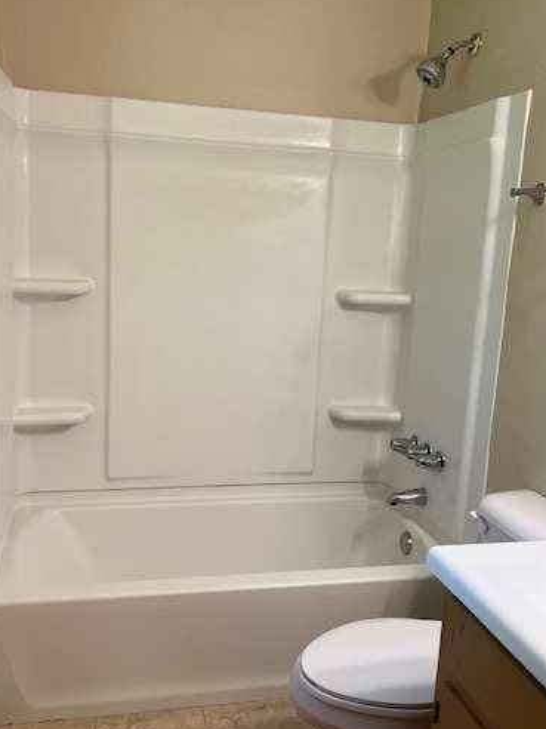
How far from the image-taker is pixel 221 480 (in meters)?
2.72

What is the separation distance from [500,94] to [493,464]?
1107mm

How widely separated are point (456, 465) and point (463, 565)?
1258 mm

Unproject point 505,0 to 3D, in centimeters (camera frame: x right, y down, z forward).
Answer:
(69, -107, 213)

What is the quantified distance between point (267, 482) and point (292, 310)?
2.19 feet

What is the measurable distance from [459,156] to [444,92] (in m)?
0.28

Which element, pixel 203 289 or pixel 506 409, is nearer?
pixel 506 409

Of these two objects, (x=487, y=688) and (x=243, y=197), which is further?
(x=243, y=197)

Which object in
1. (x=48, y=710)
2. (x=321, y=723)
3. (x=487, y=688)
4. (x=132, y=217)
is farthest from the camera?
(x=132, y=217)

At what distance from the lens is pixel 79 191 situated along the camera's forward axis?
2.43 metres

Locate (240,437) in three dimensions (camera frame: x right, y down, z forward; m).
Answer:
(-0.12, 0.28, 2.72)

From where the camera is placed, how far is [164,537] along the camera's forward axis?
8.65ft

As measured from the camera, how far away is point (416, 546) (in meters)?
2.47

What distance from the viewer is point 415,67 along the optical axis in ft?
8.62

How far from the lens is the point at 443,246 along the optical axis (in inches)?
97.1

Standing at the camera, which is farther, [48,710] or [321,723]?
[48,710]

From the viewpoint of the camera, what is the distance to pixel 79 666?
1.96 metres

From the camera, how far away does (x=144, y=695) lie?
2021 millimetres

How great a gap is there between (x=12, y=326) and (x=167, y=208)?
2.18ft

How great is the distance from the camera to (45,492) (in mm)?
2554

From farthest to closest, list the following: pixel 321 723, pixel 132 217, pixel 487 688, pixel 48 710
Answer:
1. pixel 132 217
2. pixel 48 710
3. pixel 321 723
4. pixel 487 688

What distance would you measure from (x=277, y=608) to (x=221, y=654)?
207 millimetres

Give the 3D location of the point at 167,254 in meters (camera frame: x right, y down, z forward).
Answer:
(-0.37, -0.39, 2.53)
